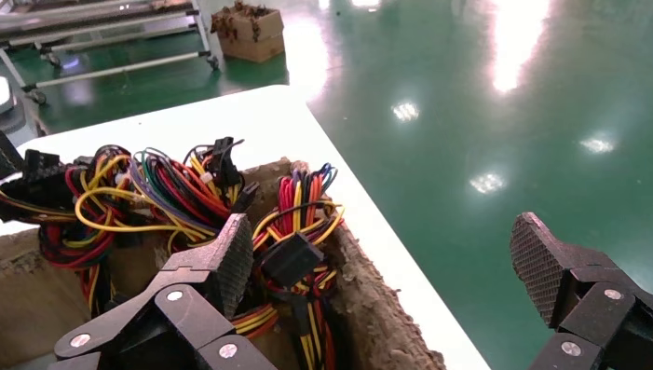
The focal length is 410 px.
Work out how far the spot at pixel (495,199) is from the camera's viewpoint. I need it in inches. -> About 70.7 in.
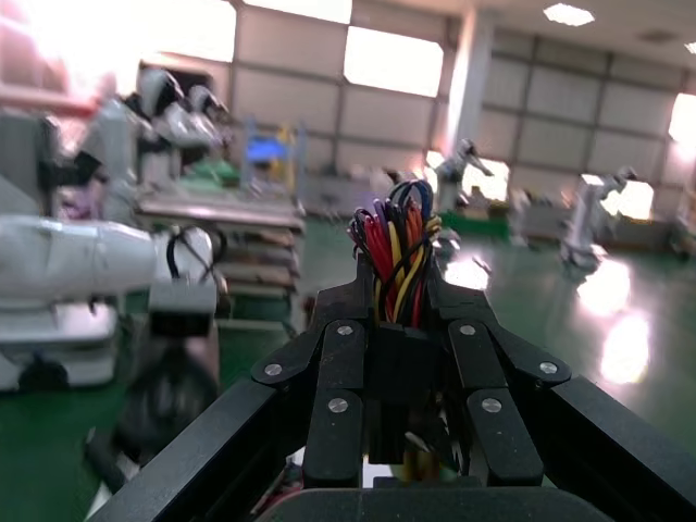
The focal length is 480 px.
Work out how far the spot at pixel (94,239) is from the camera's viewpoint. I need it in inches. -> About 25.6 in.
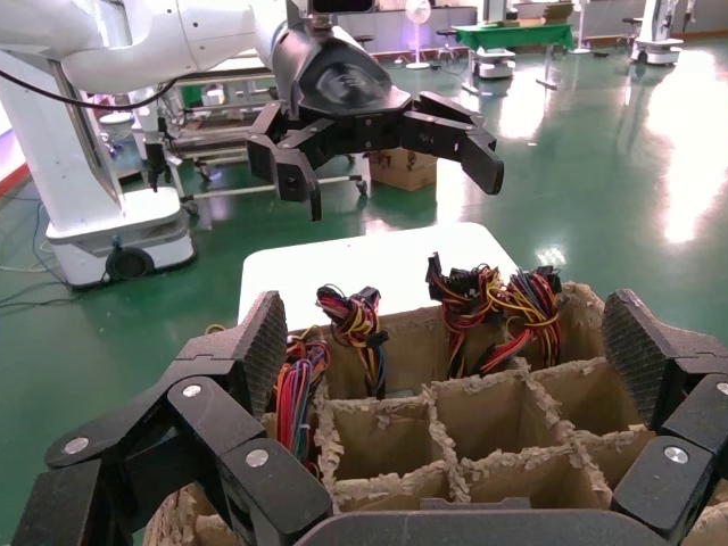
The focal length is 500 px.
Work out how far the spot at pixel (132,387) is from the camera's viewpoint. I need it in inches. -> About 83.4 in.
